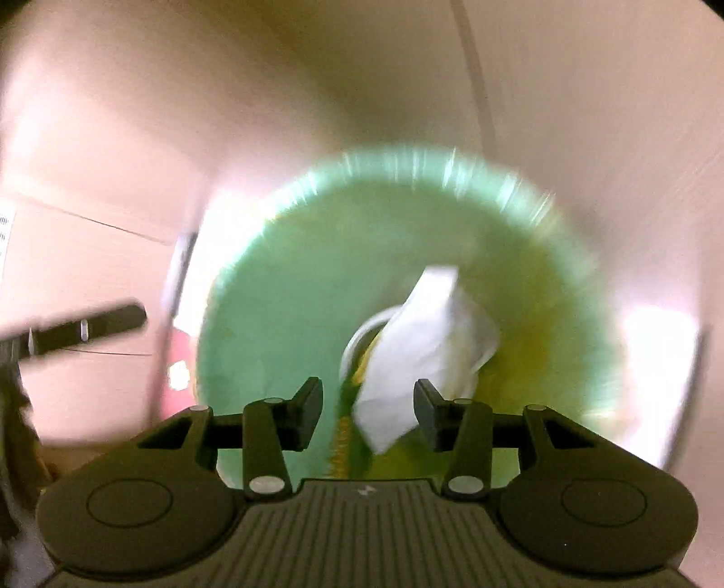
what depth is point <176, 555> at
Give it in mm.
34 millimeters
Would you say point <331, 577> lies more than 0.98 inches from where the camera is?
Yes
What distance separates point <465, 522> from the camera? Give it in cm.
4.6 centimeters
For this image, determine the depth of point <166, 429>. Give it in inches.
2.9 inches
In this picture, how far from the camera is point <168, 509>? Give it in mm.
43 millimeters
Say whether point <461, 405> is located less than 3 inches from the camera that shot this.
No
